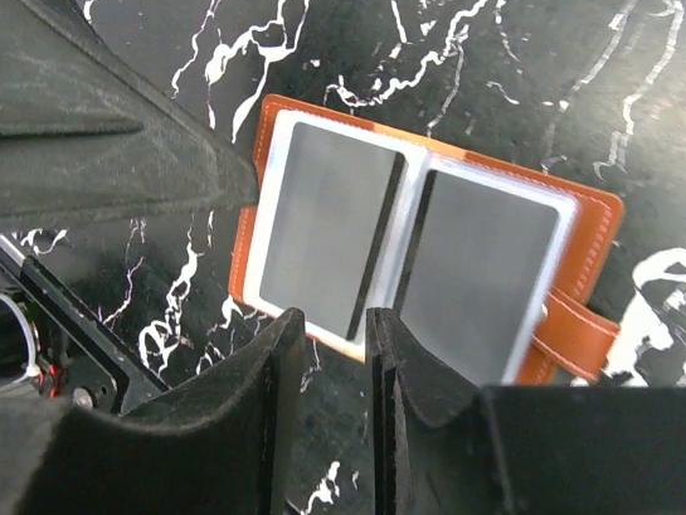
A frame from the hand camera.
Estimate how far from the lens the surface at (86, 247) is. approximately 32.3 cm
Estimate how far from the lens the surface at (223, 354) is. approximately 27.6 cm
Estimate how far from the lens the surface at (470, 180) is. approximately 18.4 cm
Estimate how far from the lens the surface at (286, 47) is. approximately 22.5 cm
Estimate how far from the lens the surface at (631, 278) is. approximately 17.1 cm
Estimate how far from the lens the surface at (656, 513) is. approximately 2.8 cm
